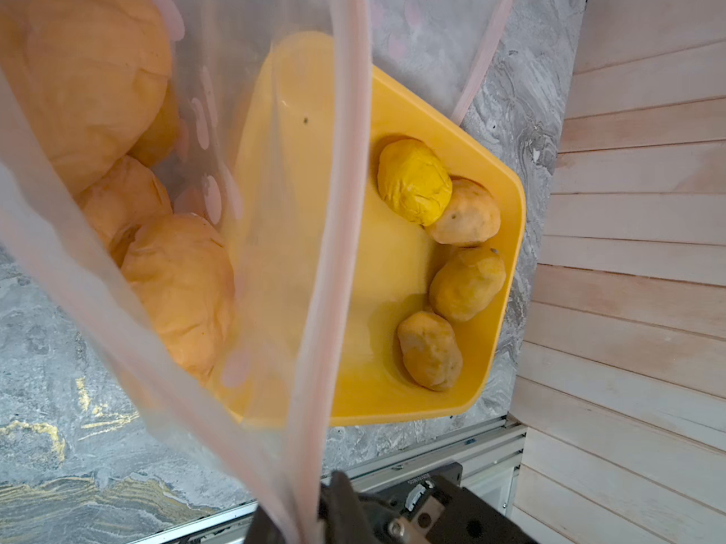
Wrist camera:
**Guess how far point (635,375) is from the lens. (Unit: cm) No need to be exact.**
63 cm

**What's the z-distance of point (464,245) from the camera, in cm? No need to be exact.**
43 cm

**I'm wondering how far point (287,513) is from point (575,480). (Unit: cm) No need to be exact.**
75 cm

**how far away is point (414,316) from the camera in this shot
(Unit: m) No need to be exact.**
0.42 m

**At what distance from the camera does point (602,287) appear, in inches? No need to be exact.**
26 in

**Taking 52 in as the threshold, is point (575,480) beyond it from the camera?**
no

